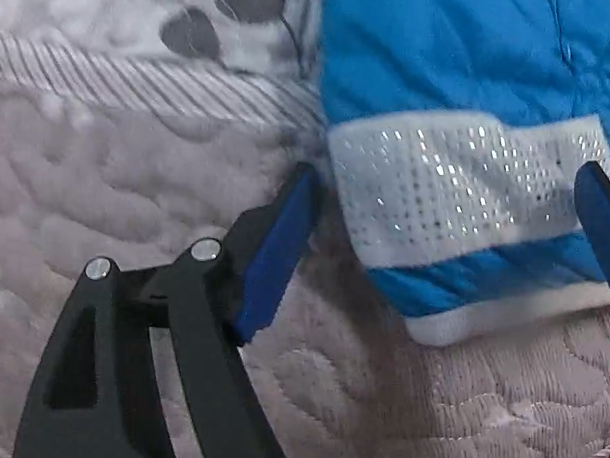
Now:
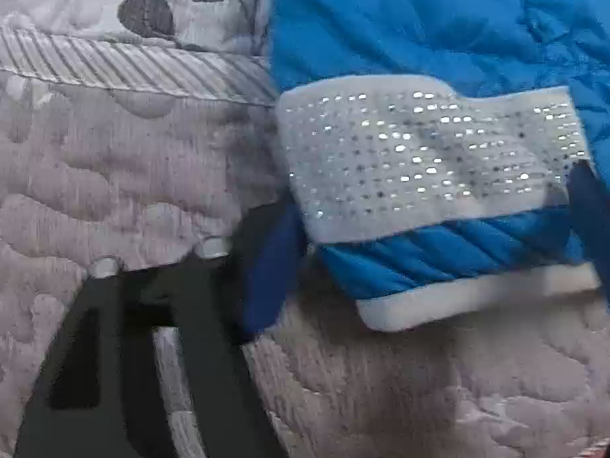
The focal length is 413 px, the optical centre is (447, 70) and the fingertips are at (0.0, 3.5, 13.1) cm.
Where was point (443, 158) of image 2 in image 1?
[492, 189]
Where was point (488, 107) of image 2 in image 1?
[530, 138]
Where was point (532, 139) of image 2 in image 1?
[569, 168]
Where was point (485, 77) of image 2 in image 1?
[527, 107]
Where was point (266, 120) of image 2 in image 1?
[317, 145]
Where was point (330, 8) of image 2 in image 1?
[385, 43]
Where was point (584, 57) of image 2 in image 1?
out of view
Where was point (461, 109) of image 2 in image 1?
[508, 143]
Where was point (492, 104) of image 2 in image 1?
[534, 135]
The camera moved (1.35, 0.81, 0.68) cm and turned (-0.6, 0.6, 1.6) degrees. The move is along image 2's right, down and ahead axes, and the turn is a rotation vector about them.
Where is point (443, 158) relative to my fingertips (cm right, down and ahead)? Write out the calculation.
Match in image 1: (492, 189)
Lens distortion: small
With the camera's turn undone = (492, 189) rotated by (0.6, -0.6, -1.6) degrees = (491, 183)
Parallax in x = 491 − 443 = 48 px
Pixels from centre = 491 − 447 = 44 px
Depth = (focal length × move right − pixels from centre × move ahead) ÷ parallax = (413 × 1.35 − 44 × 0.68) ÷ 48 = (557.55 − 29.92) ÷ 48 = 527.63 ÷ 48 = 11.0 cm
Right of the camera = (x − centre x) × depth ÷ focal length = (443 − 447) × 11.0 ÷ 413 = -0.1 cm
Down from the camera = (y − centre y) × depth ÷ focal length = (158 − 70) × 11.0 ÷ 413 = 2.3 cm
Offset = (right, down, depth) − fingertips = (-0.1, 2.3, 11.0) − (0.0, 3.5, 13.1) = (-0.1, -1.2, -2.1) cm
Is that point where the fingertips would close? maybe
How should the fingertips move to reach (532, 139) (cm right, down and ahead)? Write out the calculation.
Match in image 1: (569, 168)
Lens distortion: too large to triangulate
Depth by eye ≈ 11.7 cm
Right of the camera = (x − centre x) × depth ÷ focal length = (532 − 447) × 11.7 ÷ 413 = 2.4 cm
Down from the camera = (y − centre y) × depth ÷ focal length = (139 − 70) × 11.7 ÷ 413 = 2.0 cm
Offset = (right, down, depth) − fingertips = (2.4, 2.0, 11.7) − (0.0, 3.5, 13.1) = (2.4, -1.5, -1.4) cm
Is that point where the fingertips would close? maybe
